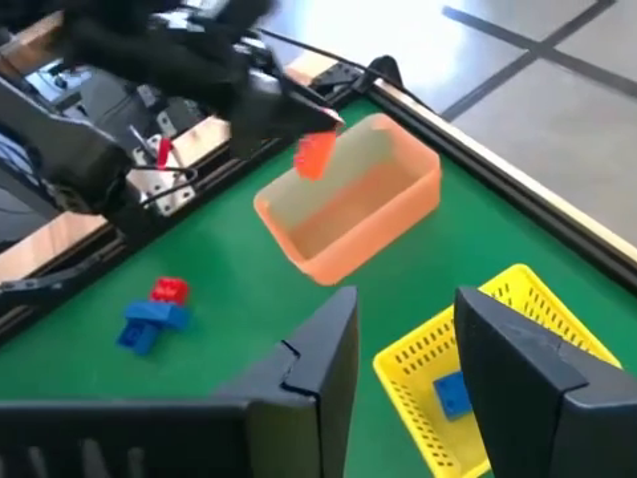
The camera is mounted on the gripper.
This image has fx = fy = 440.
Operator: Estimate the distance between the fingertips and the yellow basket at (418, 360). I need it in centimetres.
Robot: My estimate: 28.8cm.
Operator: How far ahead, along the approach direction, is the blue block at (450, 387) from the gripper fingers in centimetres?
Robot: 19.9cm or so.
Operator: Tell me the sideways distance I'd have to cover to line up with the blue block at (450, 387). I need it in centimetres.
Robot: Looks like 5.2cm to the right.
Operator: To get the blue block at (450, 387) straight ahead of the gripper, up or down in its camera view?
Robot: Move the hand down.
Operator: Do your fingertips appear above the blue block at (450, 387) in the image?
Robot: Yes.
